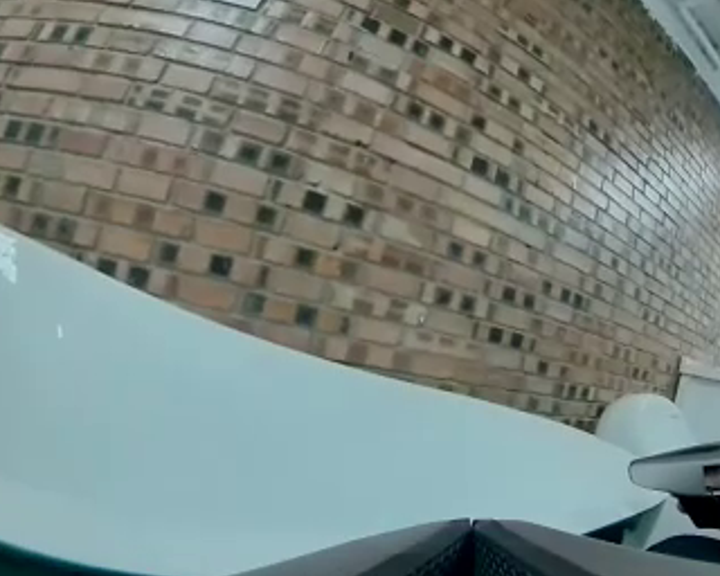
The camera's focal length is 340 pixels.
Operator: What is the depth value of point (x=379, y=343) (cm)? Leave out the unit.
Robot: 78.9
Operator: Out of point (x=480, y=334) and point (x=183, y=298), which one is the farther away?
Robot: point (x=480, y=334)
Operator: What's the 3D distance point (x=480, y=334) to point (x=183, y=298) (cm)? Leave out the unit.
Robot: 70.1
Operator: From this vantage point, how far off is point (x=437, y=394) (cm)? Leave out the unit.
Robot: 74.7
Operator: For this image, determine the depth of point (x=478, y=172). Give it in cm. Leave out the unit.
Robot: 84.8
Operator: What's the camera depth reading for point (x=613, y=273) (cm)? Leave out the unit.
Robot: 97.3
